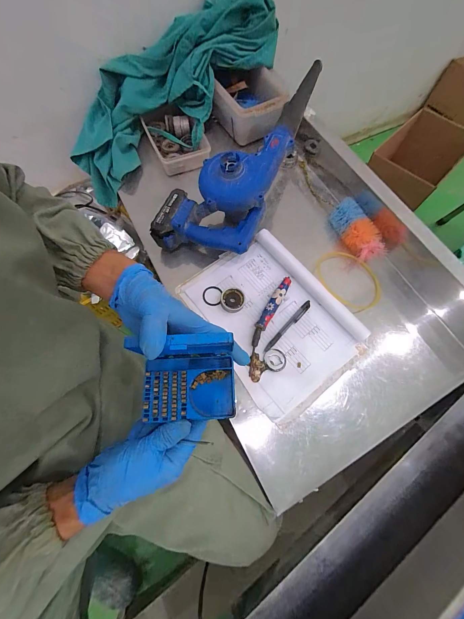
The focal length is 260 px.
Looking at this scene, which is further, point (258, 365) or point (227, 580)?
point (227, 580)

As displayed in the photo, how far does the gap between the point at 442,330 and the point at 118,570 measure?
1.01m

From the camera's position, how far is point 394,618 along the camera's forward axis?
335 mm

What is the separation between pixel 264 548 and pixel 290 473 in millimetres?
106

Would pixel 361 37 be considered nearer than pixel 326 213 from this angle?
No

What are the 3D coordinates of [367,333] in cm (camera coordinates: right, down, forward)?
(25.4, 4.5, 48.9)

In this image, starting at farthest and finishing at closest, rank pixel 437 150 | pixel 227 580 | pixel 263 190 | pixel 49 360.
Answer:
pixel 437 150 > pixel 227 580 > pixel 263 190 > pixel 49 360

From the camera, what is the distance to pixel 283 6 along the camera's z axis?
2.162 ft

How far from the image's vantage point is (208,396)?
0.32m

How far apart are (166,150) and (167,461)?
67.5cm

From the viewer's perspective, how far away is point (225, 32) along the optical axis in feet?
1.85

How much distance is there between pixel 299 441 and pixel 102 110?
0.86 meters

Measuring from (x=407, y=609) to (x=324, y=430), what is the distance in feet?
0.69

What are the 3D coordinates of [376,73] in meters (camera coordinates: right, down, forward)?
(0.477, -0.777, 0.830)

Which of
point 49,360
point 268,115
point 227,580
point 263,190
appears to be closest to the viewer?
point 49,360

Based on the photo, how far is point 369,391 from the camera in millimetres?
485

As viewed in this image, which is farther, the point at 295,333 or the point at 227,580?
the point at 227,580

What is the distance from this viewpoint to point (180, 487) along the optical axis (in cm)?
37.4

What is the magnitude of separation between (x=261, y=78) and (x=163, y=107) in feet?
0.85

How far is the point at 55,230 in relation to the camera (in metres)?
0.29

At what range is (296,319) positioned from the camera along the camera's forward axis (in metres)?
0.52

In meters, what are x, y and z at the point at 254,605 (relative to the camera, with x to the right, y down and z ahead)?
(0.032, 0.426, 0.393)

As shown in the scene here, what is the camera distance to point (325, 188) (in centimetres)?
66.0
